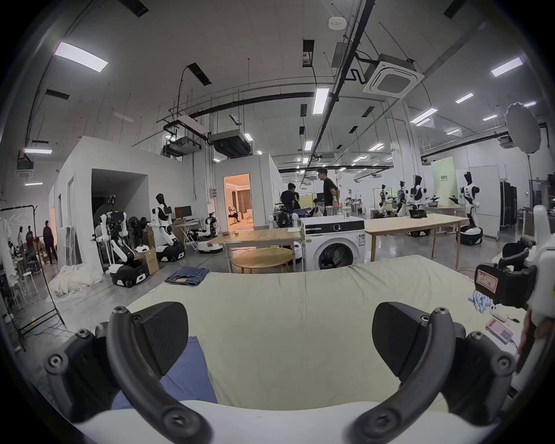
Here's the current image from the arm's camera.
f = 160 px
* **pixel (211, 144) depth value:** 17 ft.
* **pixel (184, 279) depth:** 3 ft.
* **extra depth of pixel (284, 171) over pixel (237, 188):** 4 ft.
* **depth to pixel (396, 173):** 17 ft.
